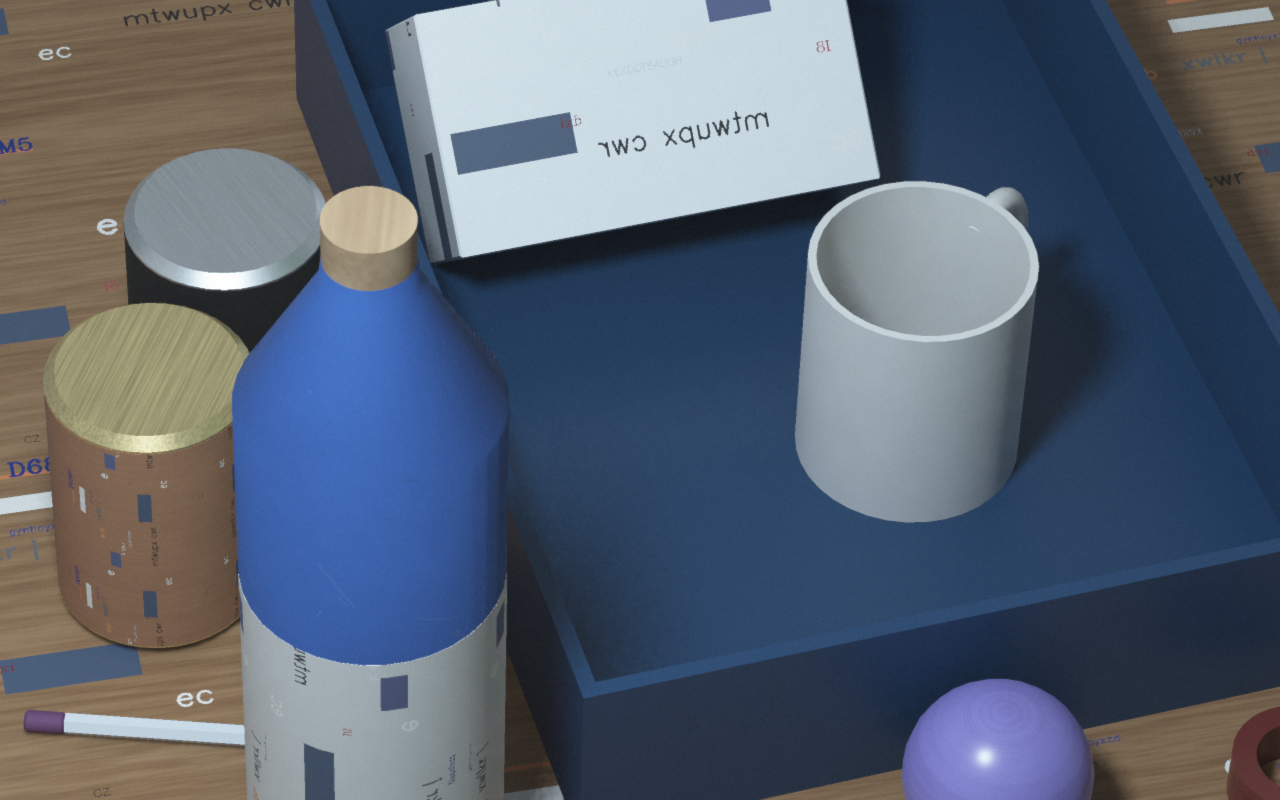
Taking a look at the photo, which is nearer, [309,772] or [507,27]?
[309,772]

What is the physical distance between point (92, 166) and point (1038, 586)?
424 mm

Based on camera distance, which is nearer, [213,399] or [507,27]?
[213,399]

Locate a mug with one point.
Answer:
(915,392)

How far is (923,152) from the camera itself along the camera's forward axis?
2.065 metres

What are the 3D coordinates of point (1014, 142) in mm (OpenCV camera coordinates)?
(150, -103, 2071)

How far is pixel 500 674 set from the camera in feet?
5.629

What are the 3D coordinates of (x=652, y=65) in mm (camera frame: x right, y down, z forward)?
(5, -127, 1969)

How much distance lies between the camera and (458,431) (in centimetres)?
161.4

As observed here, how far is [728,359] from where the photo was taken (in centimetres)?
198.0

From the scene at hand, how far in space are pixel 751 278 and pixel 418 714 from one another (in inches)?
14.85

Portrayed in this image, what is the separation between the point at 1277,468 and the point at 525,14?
1.084ft

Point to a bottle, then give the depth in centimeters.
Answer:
[372,529], 161.8 centimeters

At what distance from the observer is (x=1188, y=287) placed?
77.80 inches

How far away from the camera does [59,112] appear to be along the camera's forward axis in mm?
2071

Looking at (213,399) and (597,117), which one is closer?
(213,399)

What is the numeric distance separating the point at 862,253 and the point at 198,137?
0.296 meters

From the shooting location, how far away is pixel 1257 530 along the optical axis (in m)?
1.925

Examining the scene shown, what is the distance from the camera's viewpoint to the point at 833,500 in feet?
6.332
